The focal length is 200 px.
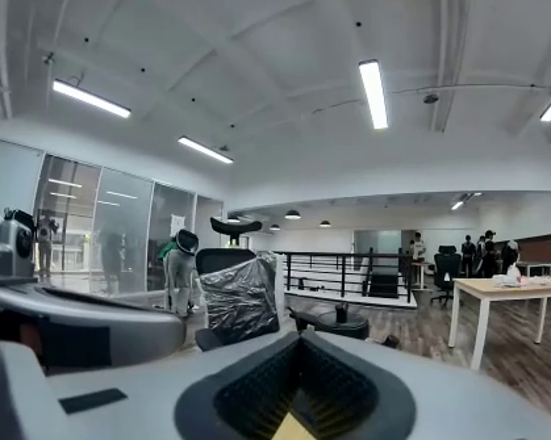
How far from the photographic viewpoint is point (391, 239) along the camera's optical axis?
4621 millimetres

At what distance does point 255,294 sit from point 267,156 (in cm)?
451.7

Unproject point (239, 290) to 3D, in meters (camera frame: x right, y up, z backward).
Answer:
(-0.216, -0.416, -1.135)

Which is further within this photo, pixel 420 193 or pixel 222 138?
pixel 222 138

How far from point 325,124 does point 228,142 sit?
2428 mm

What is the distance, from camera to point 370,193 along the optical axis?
3.579 meters

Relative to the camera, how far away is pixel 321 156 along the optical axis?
14.060 ft

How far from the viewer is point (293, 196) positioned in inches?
180.85

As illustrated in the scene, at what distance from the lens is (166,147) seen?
4.447 meters

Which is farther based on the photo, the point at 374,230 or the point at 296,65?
the point at 374,230

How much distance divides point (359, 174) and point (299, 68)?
221.7 cm

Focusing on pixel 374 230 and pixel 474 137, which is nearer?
pixel 474 137

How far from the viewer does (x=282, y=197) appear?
4.781 metres

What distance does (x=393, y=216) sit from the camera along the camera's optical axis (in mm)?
4632

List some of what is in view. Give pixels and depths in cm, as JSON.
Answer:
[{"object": "kettle", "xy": [341, 319], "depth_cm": 33.8}]

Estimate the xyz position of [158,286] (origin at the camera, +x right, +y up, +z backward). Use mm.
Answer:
(-2592, -1413, -3969)

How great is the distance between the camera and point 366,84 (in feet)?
5.879

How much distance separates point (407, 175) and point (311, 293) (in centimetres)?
306.4
